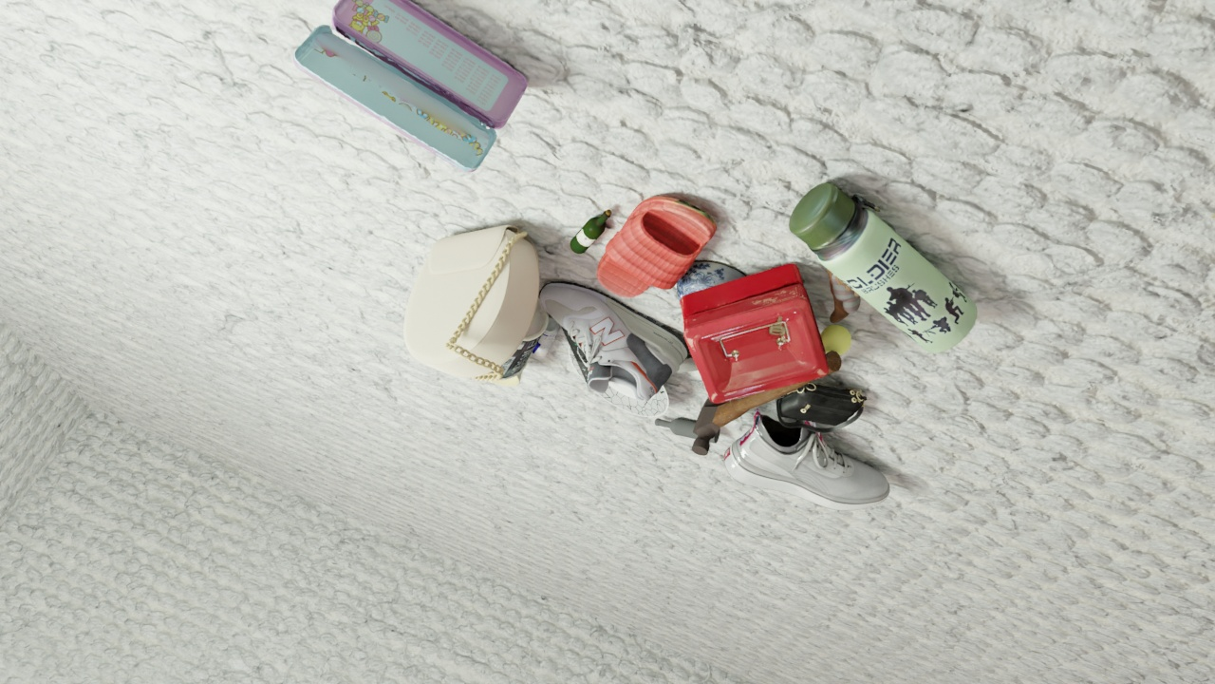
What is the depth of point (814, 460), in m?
1.305
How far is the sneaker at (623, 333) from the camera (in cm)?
127.2
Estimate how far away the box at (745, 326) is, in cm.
108.3
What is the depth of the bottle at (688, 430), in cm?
149.2
